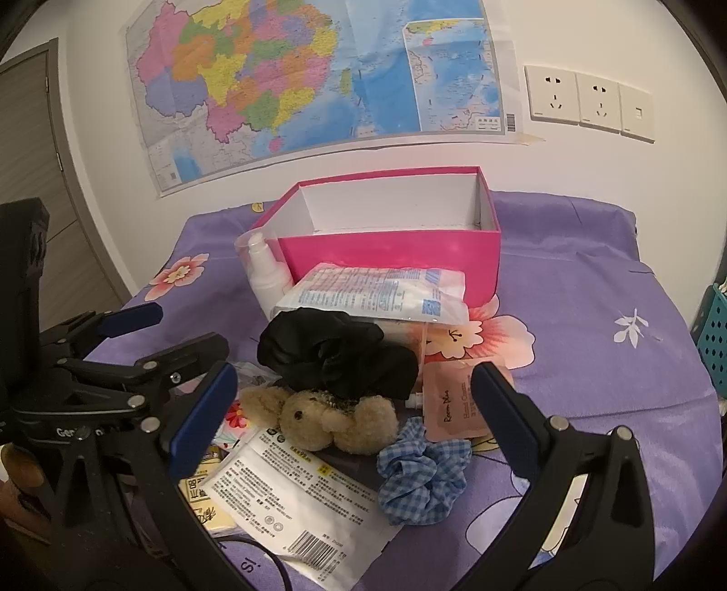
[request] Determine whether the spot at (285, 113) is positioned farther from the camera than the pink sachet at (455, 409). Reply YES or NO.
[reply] YES
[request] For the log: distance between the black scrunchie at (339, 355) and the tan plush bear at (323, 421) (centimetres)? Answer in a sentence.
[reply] The distance of the black scrunchie at (339, 355) from the tan plush bear at (323, 421) is about 4.5 cm.
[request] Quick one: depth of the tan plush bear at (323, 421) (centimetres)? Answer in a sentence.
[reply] The depth of the tan plush bear at (323, 421) is 16.5 cm.
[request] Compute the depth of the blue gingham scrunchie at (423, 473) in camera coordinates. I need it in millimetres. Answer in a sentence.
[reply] The blue gingham scrunchie at (423, 473) lies at roughly 131 mm from the camera.
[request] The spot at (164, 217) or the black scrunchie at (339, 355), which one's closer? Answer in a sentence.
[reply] Comparing the black scrunchie at (339, 355) and the spot at (164, 217), the smaller distance from the camera belongs to the black scrunchie at (339, 355).
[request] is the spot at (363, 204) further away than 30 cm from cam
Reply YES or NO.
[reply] YES
